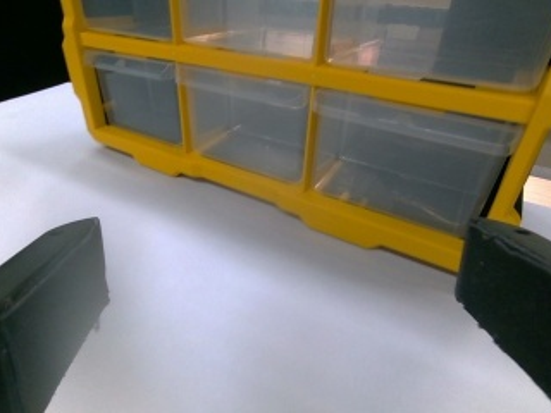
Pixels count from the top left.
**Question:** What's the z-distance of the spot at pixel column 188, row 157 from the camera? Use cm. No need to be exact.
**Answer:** 34 centimeters

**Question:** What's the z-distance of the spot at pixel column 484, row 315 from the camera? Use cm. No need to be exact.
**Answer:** 9 centimeters

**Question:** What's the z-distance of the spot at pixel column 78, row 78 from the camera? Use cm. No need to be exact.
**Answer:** 36 centimeters

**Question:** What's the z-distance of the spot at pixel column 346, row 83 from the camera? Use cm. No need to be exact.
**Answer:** 24 centimeters

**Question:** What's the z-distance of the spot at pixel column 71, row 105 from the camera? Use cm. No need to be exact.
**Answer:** 51 centimeters

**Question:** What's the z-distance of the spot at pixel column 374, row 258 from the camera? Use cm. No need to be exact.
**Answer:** 27 centimeters

